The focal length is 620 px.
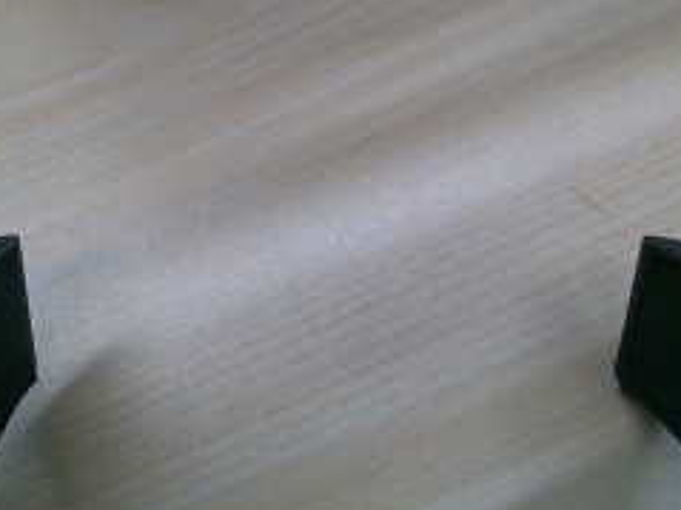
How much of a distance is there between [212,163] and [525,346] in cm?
9.2

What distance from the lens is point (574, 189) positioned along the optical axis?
0.548 ft

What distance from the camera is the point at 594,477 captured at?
0.438 ft

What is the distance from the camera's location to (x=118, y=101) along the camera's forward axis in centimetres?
17.8

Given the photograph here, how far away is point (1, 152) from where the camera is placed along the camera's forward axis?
0.168 meters

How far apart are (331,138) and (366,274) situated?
0.043 metres

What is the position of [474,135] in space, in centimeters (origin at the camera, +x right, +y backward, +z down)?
(3.6, -17.4, -3.3)

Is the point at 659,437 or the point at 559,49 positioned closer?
the point at 659,437

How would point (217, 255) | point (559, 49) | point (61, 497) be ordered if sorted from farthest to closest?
point (559, 49), point (217, 255), point (61, 497)

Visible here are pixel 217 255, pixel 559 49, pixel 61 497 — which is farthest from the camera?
pixel 559 49

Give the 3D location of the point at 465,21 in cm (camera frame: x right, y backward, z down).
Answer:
(3.8, -19.5, -7.3)

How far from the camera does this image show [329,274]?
0.153 meters

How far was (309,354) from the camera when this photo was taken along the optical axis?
14.4 cm

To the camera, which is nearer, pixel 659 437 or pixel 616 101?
pixel 659 437

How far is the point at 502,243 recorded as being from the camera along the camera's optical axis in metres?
0.159

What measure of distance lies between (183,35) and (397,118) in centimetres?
7.4

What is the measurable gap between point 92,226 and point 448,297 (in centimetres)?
9.3

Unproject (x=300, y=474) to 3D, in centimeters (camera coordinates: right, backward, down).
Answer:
(-0.9, -13.1, 4.6)

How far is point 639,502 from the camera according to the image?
5.17 inches

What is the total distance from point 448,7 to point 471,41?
16 millimetres

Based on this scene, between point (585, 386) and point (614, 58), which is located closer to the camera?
point (585, 386)

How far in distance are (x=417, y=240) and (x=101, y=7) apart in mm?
133

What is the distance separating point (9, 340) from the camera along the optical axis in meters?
0.091
